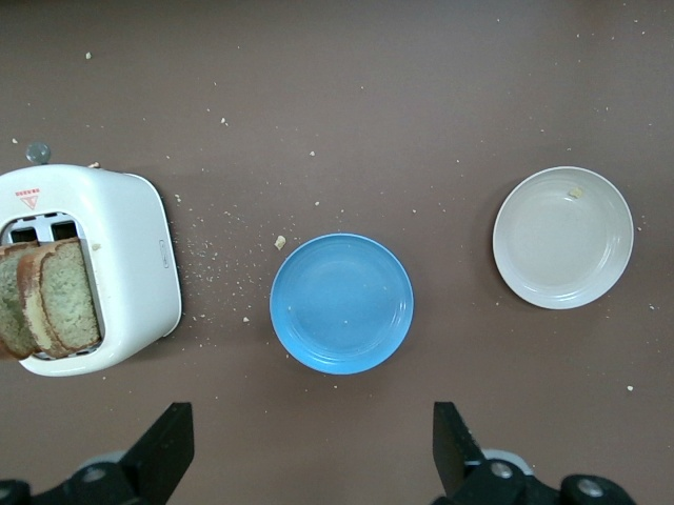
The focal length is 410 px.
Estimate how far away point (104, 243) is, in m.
0.418
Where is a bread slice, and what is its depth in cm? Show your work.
Pixel: (55, 294)
Edge pixels: (44, 245), (68, 353)
Span in the image = √((68 - 44)² + (353 - 245)²) = 111 px
Real span ≈ 10.9 cm
Distance from the camera = focal length × real span / span in the image = 410 × 10.9 / 111 = 40.3 cm
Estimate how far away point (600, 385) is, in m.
0.601
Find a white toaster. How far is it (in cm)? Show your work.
Pixel: (50, 202)
Edge pixels: (73, 165), (107, 366)
Span in the image = √((107 - 73)² + (366 - 165)²) = 204 px
Real span ≈ 21.4 cm
Distance from the camera = focal length × real span / span in the image = 410 × 21.4 / 204 = 43.0 cm
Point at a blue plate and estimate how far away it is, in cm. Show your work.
Pixel: (342, 300)
Edge pixels: (291, 354), (391, 253)
Span in the image = √((391 - 291)² + (354 - 253)²) = 142 px
Real span ≈ 19.8 cm
Distance from the camera = focal length × real span / span in the image = 410 × 19.8 / 142 = 57.2 cm
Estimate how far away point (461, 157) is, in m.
0.568
